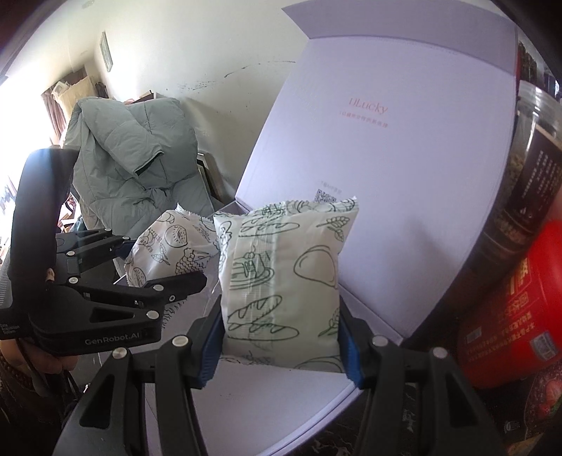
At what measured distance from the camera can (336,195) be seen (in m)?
0.158

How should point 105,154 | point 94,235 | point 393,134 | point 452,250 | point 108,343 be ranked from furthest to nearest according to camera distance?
point 105,154 > point 94,235 > point 393,134 > point 452,250 > point 108,343

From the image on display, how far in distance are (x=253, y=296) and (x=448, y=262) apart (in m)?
0.117

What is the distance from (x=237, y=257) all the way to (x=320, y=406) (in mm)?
150

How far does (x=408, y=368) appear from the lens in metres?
0.062

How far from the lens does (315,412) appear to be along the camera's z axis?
0.459ft

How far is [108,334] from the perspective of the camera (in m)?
0.078

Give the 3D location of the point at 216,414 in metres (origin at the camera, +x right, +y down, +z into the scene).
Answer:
(-0.058, 0.157, 0.146)

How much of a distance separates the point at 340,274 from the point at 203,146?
2.466ft

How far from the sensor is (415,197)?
0.384ft

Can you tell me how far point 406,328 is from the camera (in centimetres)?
12.1

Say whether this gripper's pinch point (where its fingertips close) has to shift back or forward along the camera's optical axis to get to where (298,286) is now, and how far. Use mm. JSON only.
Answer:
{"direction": "back", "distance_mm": 39}

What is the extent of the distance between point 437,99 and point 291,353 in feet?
0.603

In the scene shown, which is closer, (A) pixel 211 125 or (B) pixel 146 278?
(B) pixel 146 278

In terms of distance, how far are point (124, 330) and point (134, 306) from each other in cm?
2.5

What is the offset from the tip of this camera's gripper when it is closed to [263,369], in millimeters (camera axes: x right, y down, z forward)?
(-15, 79, 44)

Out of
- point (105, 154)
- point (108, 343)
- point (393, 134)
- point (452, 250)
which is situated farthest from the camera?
point (105, 154)

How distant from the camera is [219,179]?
0.808m

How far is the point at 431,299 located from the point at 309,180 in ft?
0.429

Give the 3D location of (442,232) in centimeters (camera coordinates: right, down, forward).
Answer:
(10.1, -0.6, 10.6)

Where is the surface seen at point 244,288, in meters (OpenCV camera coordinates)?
(-0.015, 0.020, 0.093)

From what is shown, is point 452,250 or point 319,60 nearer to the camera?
point 452,250

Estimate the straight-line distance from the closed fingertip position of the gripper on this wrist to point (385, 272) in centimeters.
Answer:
7.3

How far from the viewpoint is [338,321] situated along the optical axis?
9.1 centimetres

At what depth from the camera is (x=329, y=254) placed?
0.095m

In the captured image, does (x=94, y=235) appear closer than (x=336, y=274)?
No

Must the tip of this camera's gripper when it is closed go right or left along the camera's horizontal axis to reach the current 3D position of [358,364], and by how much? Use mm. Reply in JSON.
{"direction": "right", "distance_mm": 28}
